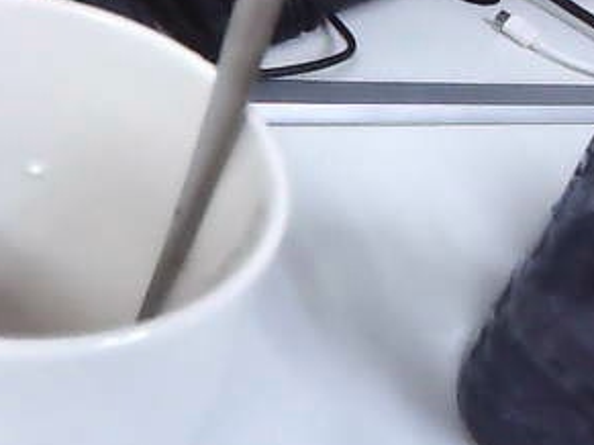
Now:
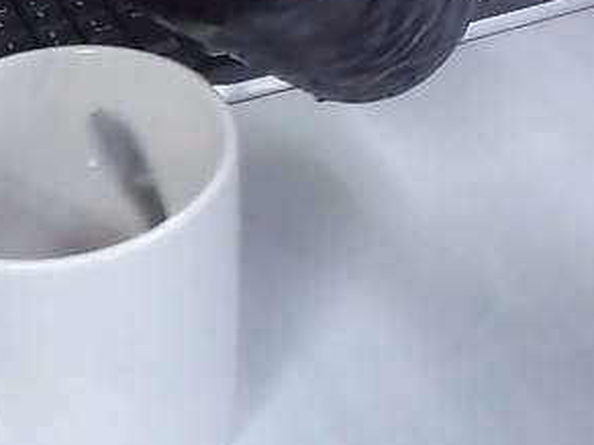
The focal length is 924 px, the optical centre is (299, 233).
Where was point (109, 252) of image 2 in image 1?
[73, 345]
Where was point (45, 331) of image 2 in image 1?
out of view
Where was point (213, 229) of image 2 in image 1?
[224, 330]
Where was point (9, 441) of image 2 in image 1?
out of view
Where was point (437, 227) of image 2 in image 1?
[409, 337]
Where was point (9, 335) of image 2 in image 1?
out of view
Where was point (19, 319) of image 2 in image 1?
out of view
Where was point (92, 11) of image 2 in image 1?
out of view
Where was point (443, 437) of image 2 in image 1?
out of view
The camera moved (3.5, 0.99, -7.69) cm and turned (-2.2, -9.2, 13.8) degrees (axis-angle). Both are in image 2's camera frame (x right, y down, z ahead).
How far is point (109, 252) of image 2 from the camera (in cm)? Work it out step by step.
Match in image 1: (73, 345)
Lens distortion: small
With the camera's turn undone = (73, 345) rotated by (2.2, 9.2, -13.8) degrees = (253, 339)
Disparity in x = 253 - 109 = 144 px
Pixels from centre = 253 - 299 = -46 px
Depth = (focal length · move right - pixels from centre · move ahead) / disparity = (924 · 3.5 - (-46) · (-7.69)) / 144 = (3234 - 353.74) / 144 = 2880.26 / 144 = 20.0 cm
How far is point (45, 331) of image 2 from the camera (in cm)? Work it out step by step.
Match in image 1: out of view, so can't triangulate
Depth ≈ 21.3 cm
